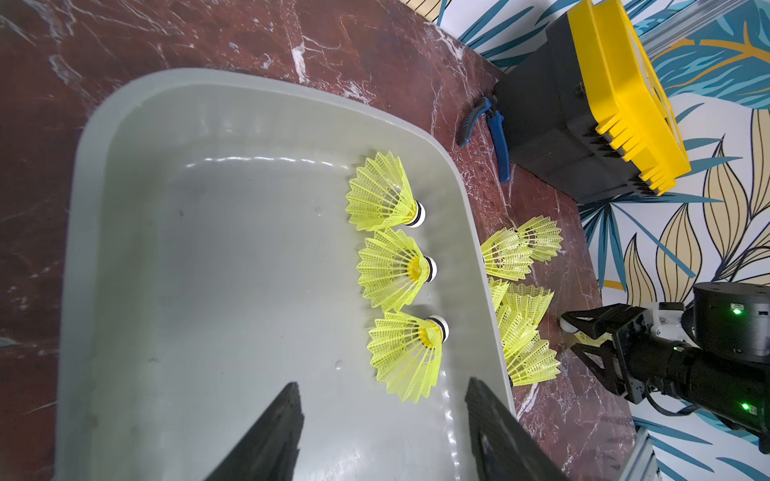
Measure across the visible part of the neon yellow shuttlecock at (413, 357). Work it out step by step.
Actual size: about 5.8 cm
Endpoints: (371, 351), (440, 361)
Apparent size = sqrt((440 - 371)^2 + (361 - 351)^2) = 70 px
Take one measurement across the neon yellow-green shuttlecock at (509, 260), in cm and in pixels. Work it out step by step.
Actual size: about 6.0 cm
Endpoints: (489, 237), (523, 276)
Apparent size = sqrt((523 - 489)^2 + (276 - 237)^2) = 52 px
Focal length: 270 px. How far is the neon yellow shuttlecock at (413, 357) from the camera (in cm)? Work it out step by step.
Distance = focal length * actual size / apparent size = 270 * 5.8 / 70 = 22.4 cm
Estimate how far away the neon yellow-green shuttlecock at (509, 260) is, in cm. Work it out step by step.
Distance = focal length * actual size / apparent size = 270 * 6.0 / 52 = 31.2 cm
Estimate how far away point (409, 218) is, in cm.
25.7
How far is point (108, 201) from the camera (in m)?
0.12
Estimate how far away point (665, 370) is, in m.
0.30
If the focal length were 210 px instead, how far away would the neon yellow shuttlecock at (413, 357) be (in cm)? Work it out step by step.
Distance = focal length * actual size / apparent size = 210 * 5.8 / 70 = 17.4 cm
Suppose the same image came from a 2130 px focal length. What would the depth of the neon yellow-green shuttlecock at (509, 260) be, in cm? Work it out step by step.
Distance = focal length * actual size / apparent size = 2130 * 6.0 / 52 = 245.8 cm
